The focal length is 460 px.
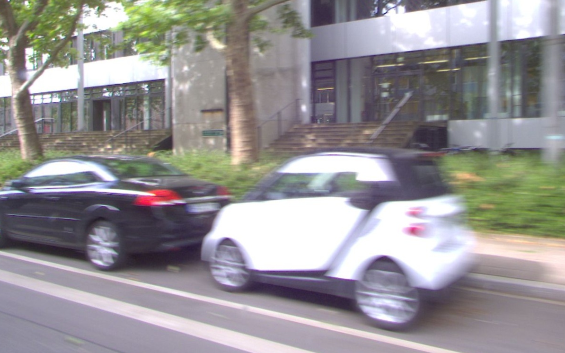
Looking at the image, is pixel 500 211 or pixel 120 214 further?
pixel 500 211

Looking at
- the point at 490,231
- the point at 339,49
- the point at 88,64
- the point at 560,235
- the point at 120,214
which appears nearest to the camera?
the point at 120,214

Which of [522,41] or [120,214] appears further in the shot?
[522,41]

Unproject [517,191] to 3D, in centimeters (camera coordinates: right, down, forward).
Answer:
(377, 24, 722)

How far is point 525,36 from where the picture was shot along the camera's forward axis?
58.1 ft

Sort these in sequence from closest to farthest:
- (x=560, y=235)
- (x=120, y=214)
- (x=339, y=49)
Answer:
1. (x=120, y=214)
2. (x=560, y=235)
3. (x=339, y=49)

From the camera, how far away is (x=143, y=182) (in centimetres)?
622

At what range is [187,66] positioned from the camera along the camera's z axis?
854 inches

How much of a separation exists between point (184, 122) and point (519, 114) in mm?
14907

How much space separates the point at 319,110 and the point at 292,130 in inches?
282

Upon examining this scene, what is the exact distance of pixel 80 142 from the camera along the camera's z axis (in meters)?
25.8

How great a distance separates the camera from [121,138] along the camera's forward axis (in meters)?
24.4

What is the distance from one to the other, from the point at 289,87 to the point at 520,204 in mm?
13743

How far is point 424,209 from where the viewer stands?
398 cm

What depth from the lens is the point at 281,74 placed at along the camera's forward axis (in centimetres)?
1940

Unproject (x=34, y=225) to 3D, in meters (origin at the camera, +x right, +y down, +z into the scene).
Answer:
(-3.51, 0.65, 6.93)

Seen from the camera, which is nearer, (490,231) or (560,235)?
(560,235)

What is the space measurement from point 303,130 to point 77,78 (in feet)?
76.0

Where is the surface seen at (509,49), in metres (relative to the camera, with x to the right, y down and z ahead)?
(9.71, -5.22, 18.96)

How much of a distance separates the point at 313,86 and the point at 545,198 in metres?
17.8

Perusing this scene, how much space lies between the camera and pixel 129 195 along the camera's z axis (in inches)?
235

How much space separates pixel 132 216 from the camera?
5.90 metres

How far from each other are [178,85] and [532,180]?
17969 mm
